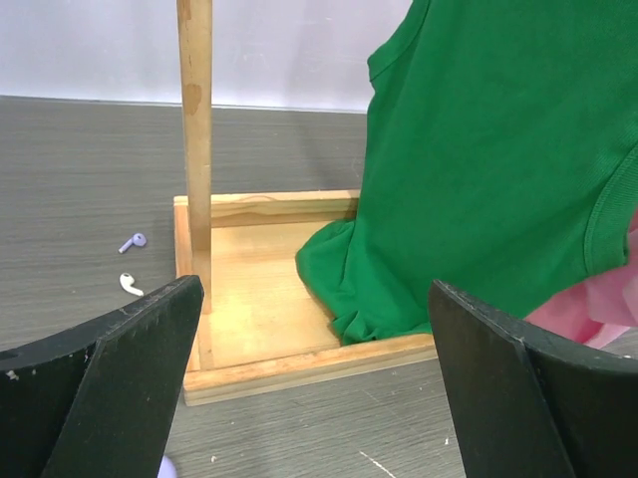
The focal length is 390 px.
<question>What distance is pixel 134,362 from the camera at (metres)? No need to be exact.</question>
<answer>0.09</answer>
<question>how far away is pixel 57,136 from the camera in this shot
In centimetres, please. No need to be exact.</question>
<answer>55</answer>
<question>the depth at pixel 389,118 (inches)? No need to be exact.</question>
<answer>17</answer>
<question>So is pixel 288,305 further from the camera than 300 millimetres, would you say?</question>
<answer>yep</answer>
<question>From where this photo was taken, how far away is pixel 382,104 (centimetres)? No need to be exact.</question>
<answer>44</answer>
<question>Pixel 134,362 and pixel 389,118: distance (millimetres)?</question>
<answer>398</answer>
